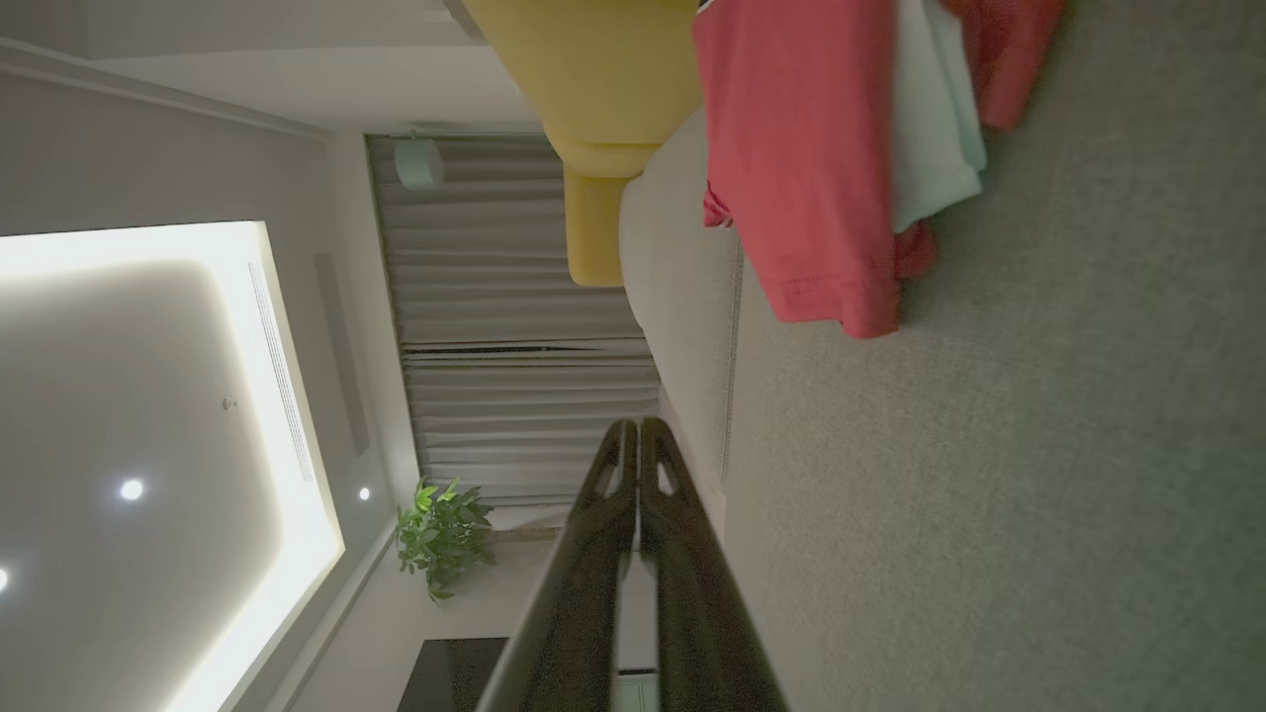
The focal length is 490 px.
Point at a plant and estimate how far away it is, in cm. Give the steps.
Position in the image: (441, 527)
Endpoints: (397, 543), (485, 538)
Span in the image = √((485 − 397)² + (543 − 538)²) = 88 px
Real span ≈ 58.7 cm
Depth = focal length × real span / span in the image = 490 × 58.7 / 88 = 326.9 cm
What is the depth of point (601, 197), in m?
2.620
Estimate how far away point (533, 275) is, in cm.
363.3
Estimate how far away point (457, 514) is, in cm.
344.6
